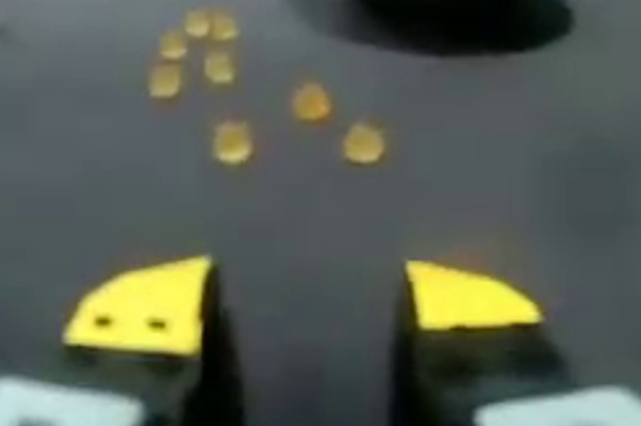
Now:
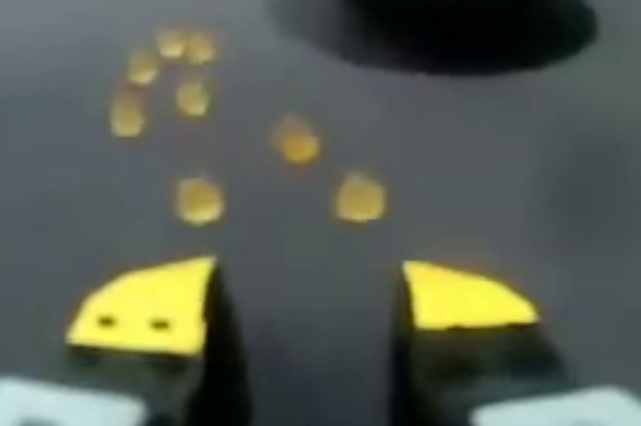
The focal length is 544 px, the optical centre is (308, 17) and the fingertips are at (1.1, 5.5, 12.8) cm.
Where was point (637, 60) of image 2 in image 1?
[618, 59]
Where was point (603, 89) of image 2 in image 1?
[588, 84]
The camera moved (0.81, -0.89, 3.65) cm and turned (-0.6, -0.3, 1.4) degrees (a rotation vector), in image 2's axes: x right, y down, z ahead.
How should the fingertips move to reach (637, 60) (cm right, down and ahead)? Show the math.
Match in image 1: (618, 59)
Lens distortion: too large to triangulate
Depth ≈ 25.6 cm
Right of the camera ≈ 17.8 cm
Down from the camera ≈ 2.3 cm
From the fingertips = (right, down, depth) - fingertips = (17.8, 2.3, 25.6) - (1.1, 5.5, 12.8) = (16.7, -3.2, 12.8) cm
Between the fingers? no
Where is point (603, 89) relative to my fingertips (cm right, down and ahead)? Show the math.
Match in image 1: (588, 84)
Lens distortion: too large to triangulate
Depth ≈ 23.1 cm
Right of the camera ≈ 14.1 cm
Down from the camera ≈ 3.4 cm
From the fingertips = (right, down, depth) - fingertips = (14.1, 3.4, 23.1) - (1.1, 5.5, 12.8) = (13.0, -2.1, 10.3) cm
Between the fingers? no
